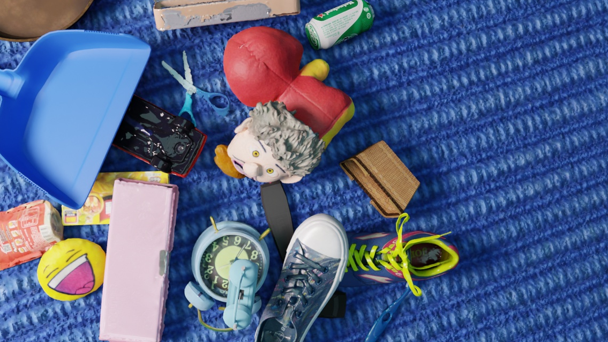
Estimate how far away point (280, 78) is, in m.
0.677
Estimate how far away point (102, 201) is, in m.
0.709
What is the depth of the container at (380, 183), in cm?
74.9
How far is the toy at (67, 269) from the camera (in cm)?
69.4
